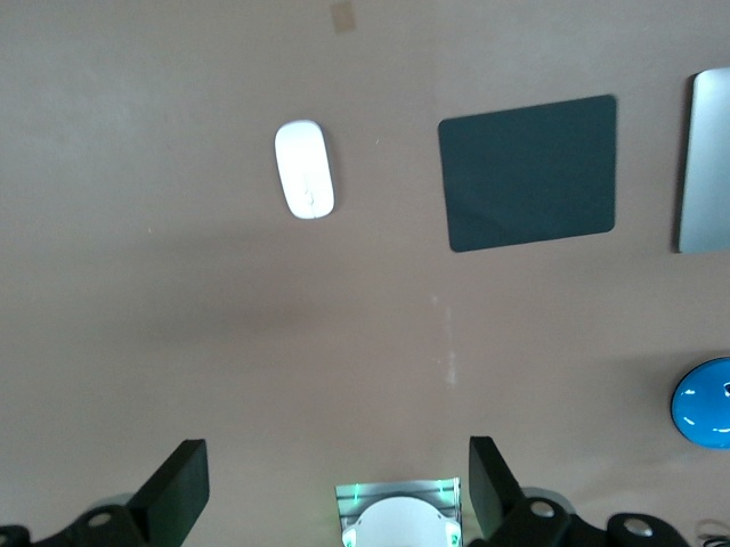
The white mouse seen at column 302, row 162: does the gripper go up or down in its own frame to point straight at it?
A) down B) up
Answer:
B) up
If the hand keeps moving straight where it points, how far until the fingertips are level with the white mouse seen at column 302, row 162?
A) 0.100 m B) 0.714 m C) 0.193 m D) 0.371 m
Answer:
D) 0.371 m
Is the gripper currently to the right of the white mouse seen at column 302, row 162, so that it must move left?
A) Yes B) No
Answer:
A) Yes
